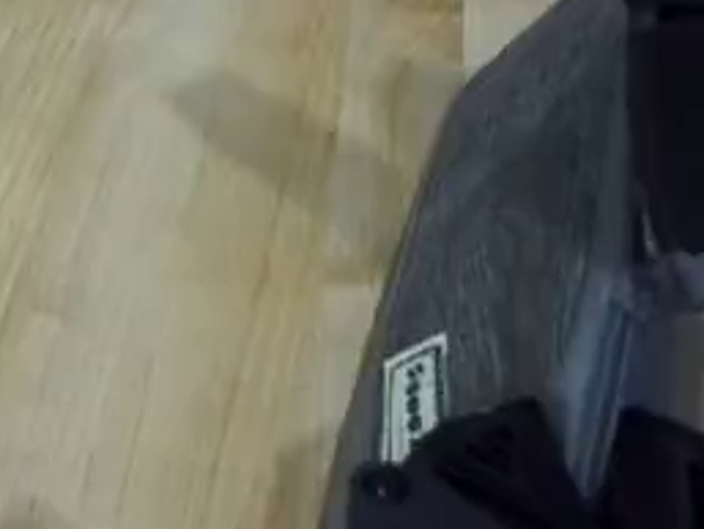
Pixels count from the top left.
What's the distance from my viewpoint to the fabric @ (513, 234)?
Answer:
220 millimetres
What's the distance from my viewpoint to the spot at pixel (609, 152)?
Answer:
211 millimetres
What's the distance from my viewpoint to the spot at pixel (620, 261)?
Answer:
199 millimetres
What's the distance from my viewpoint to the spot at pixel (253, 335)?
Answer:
298 millimetres
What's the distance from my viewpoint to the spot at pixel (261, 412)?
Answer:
281 millimetres
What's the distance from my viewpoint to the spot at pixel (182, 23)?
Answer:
388 millimetres
